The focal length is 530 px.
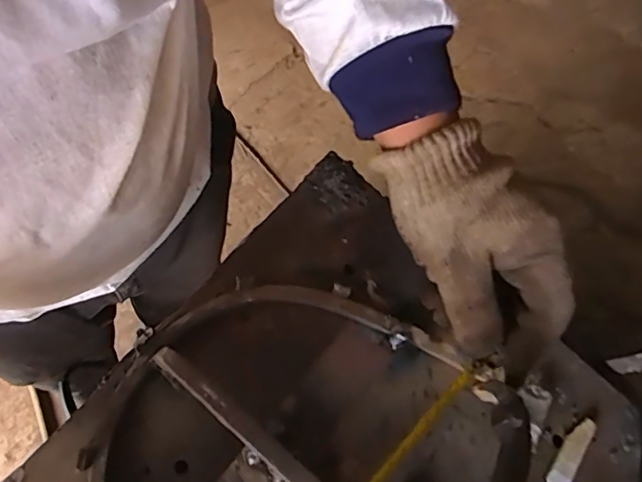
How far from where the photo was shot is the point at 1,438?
3.325ft

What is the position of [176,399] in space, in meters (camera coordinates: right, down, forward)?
(-0.092, 0.100, 0.328)

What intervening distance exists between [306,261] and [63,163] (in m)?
0.178

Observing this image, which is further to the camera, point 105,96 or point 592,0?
point 592,0

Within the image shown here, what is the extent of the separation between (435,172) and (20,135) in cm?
20.7

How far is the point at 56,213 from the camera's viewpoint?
25.0 cm

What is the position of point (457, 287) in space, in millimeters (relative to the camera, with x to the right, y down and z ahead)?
(73, 25, 302)

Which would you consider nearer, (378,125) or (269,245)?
(378,125)

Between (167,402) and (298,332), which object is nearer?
(167,402)

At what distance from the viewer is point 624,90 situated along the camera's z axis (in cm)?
143.0

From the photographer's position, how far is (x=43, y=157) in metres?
0.230

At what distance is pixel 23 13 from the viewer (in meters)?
0.185

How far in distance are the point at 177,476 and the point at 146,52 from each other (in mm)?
241

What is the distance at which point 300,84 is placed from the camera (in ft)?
4.640

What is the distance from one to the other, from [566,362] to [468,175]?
152 millimetres

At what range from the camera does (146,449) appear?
1.023 ft

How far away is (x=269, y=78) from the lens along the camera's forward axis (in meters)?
1.406

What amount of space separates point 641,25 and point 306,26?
148.8 centimetres

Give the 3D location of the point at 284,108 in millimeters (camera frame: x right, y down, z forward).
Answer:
(-97, -337, 1359)

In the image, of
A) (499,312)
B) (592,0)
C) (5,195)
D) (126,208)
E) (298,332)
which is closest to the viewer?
(5,195)

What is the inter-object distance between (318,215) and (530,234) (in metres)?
0.142

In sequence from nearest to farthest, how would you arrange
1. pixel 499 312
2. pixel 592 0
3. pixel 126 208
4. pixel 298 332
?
pixel 126 208
pixel 499 312
pixel 298 332
pixel 592 0

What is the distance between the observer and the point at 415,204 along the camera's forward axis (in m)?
0.303
